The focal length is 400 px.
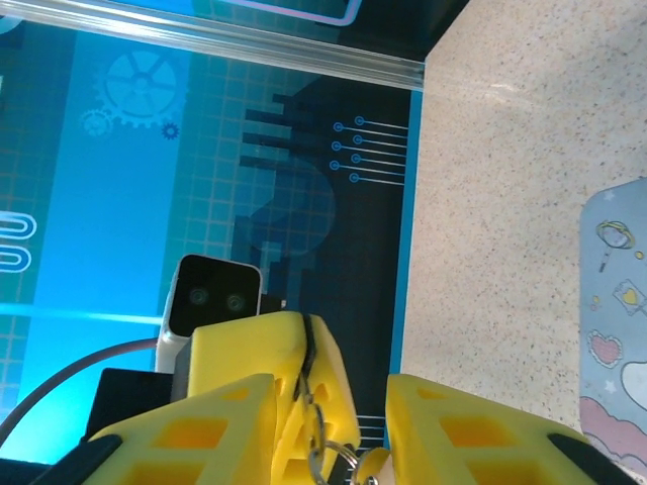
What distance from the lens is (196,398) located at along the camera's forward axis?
0.08 metres

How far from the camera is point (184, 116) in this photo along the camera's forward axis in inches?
27.24

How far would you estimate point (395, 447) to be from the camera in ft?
0.27

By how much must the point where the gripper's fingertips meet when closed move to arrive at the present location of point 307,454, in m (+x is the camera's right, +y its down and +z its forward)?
(-0.006, 0.024, 0.018)

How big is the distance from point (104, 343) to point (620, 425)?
27.00 inches

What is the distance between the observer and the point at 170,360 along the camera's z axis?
7.29 inches

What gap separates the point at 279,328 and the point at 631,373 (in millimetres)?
165

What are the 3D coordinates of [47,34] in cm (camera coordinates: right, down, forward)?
(-47.1, -35.9, 66.4)

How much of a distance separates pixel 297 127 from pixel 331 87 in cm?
10.2

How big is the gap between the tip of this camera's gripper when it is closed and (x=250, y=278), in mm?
120

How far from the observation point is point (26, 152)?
64.7cm

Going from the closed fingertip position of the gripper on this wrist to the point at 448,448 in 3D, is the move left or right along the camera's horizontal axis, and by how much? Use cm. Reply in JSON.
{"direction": "right", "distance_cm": 1.8}

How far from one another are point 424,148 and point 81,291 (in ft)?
2.00

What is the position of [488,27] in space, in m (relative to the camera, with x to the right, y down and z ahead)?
(0.201, -0.269, 0.482)

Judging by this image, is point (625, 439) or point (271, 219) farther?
point (271, 219)

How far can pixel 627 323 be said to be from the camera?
0.18m

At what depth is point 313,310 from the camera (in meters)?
0.70

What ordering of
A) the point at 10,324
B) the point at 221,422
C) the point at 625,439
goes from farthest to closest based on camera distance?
the point at 10,324 > the point at 625,439 > the point at 221,422

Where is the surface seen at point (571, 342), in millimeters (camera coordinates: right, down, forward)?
(190, 73, 302)

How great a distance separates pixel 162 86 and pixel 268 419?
73.7cm

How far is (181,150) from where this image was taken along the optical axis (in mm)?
688

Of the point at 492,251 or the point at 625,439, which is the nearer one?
the point at 625,439

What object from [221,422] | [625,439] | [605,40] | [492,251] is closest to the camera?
[221,422]

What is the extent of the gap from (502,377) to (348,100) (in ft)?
1.82

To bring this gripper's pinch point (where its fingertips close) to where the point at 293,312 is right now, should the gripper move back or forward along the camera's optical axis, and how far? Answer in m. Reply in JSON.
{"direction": "forward", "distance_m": 0.018}

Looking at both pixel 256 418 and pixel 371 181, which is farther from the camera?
pixel 371 181

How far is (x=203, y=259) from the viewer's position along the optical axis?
19.8cm
